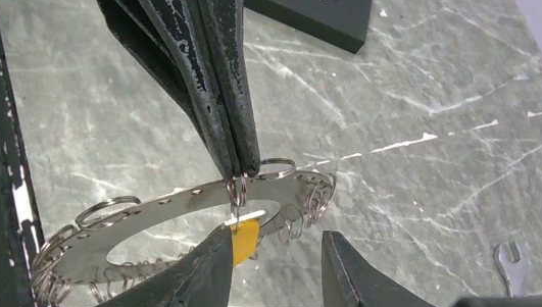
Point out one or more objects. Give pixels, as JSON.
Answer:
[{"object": "keyring", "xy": [160, 215]}]

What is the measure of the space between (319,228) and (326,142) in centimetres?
9.8

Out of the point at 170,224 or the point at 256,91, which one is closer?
the point at 170,224

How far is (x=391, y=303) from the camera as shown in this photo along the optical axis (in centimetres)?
8.0

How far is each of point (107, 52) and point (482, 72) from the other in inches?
18.80

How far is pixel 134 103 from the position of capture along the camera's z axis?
0.43 m

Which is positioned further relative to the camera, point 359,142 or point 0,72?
point 359,142

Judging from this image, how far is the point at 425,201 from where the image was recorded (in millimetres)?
489

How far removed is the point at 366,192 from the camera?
1.540 ft

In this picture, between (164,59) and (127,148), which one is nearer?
(164,59)

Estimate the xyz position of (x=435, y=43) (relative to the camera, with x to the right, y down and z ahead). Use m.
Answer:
(0.222, -0.148, 0.596)

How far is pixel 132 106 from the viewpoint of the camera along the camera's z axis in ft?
1.40

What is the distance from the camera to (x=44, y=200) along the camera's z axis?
0.37m

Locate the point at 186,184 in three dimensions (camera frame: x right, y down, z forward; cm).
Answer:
(-7.7, 2.9, 41.1)

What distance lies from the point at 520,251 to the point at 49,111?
1.709ft

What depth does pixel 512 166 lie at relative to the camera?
55.4 cm

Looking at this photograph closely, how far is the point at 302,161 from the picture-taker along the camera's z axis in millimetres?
459
